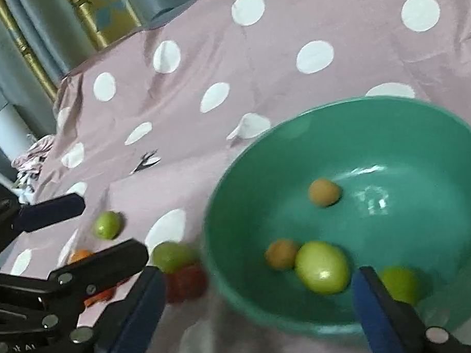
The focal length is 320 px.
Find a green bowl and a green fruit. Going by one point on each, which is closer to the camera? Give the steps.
Green bowl: pixel (419, 180), depth ≈ 25.1 cm
Green fruit: pixel (321, 266), depth ≈ 21.5 cm
Compare the depths: 21.5 < 25.1
Answer: green fruit
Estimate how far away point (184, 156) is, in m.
0.482
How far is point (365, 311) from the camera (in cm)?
9.5
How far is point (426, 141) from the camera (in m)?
0.232
